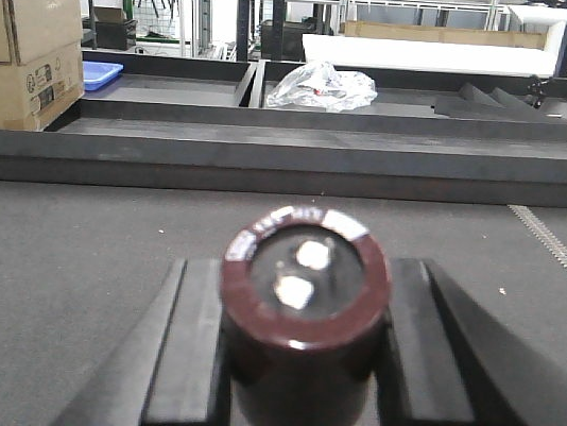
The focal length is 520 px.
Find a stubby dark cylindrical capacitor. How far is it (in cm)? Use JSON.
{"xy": [306, 283], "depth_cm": 9.2}
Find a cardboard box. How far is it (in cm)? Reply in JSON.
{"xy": [22, 67], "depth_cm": 73.0}
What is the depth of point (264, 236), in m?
0.098
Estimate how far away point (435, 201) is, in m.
0.780
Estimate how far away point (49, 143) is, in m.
0.713
